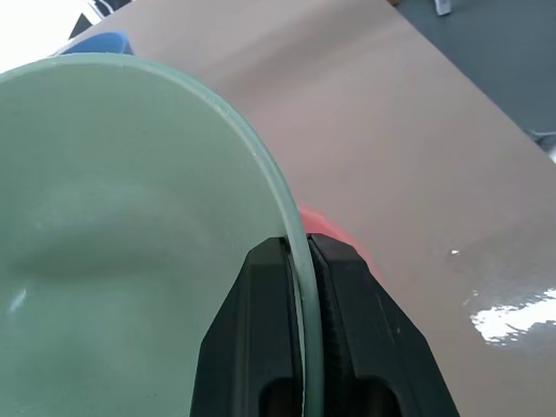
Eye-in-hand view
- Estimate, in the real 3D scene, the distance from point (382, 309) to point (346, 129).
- 237 mm
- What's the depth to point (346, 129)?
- 292 mm
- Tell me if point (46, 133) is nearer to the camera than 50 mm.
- no
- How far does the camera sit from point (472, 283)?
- 205 mm
